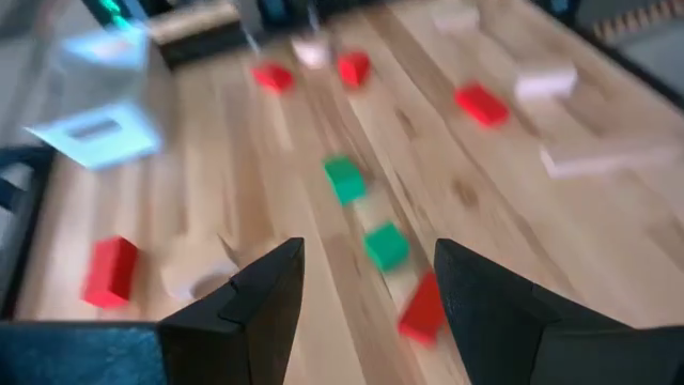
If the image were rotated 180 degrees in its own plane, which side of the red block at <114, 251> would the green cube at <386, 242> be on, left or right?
left

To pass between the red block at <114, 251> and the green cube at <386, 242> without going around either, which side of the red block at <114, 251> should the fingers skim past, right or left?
right

